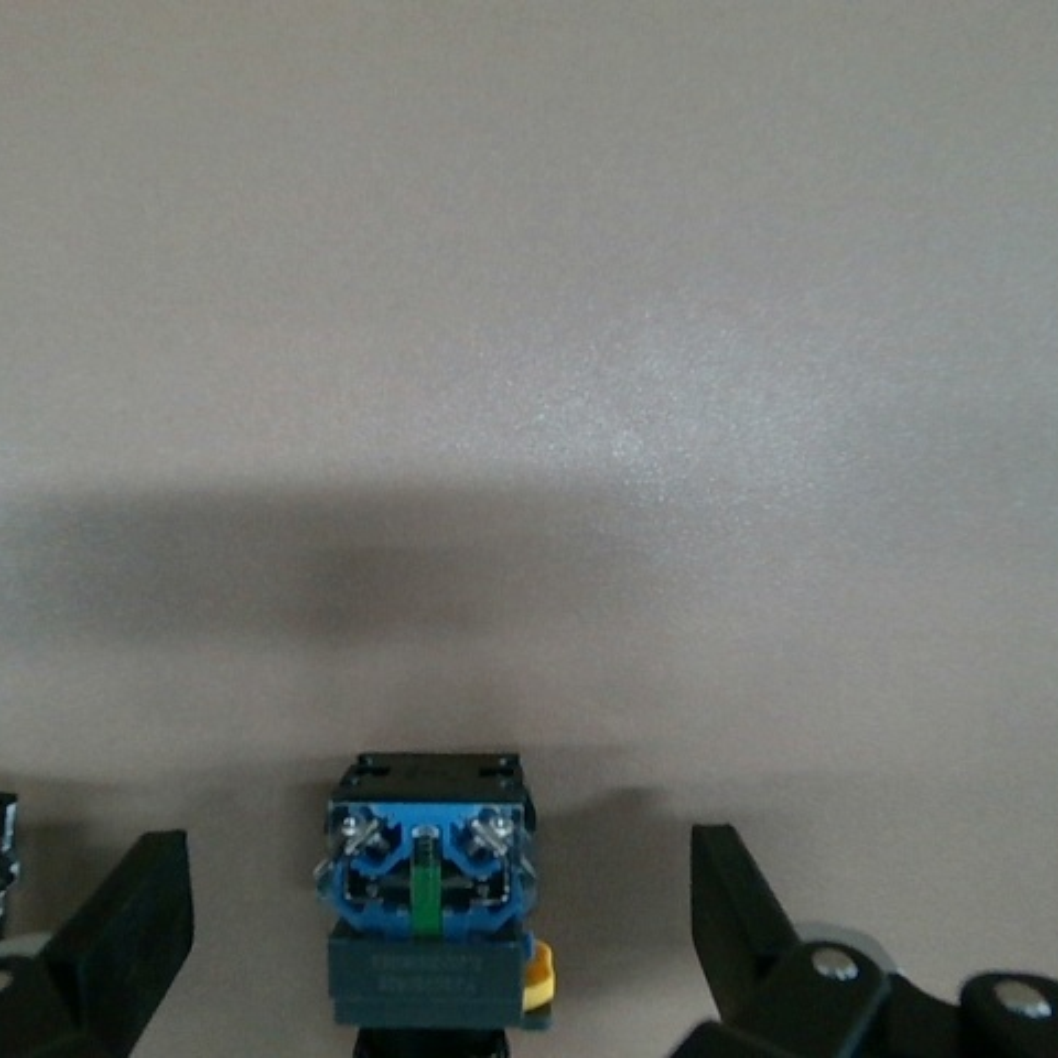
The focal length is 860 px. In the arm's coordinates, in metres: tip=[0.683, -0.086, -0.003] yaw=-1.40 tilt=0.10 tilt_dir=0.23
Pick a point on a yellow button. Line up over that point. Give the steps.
Yellow button: pixel (541, 977)
Going straight down, the gripper lands at: (440, 842)
Error right in the picture ≈ 0.018 m
Error up in the picture ≈ -0.019 m
Picture right, in the arm's axes = (cos(yaw), sin(yaw)) = (cos(-1.40), sin(-1.40)) = (0.170, -0.985)
Picture up, in the arm's axes = (-sin(yaw), cos(yaw)) = (0.985, 0.170)
Move = error right * picture right + error up * picture up = 0.018 * (0.170, -0.985) + (-0.019) * (0.985, 0.170) = (-0.016, -0.021) m
Target = tip + move = (0.683, -0.086) + (-0.016, -0.021) = (0.667, -0.107) m
Distance to move = sqrt((-0.016)^2 + (-0.021)^2) = 0.026 m
Lined up before the move (within 0.02 m)? 0.026 >= 0.02, so no
